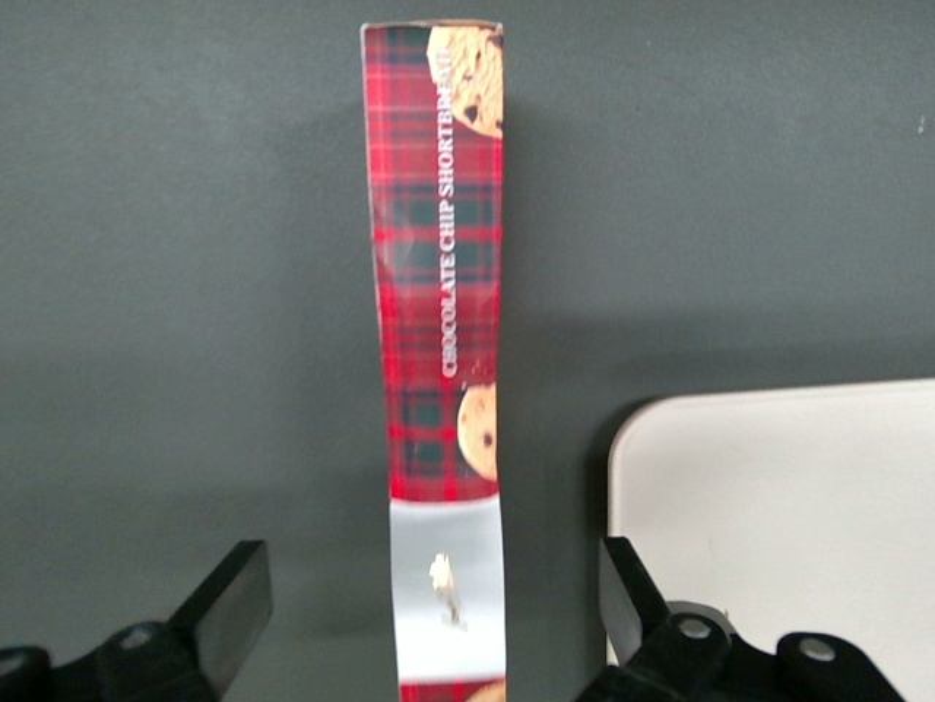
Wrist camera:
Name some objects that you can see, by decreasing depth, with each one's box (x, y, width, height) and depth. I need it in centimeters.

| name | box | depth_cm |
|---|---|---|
| white plastic tray | [609, 380, 326, 322] | 29.0 |
| red plaid cookie box | [362, 23, 141, 480] | 15.6 |

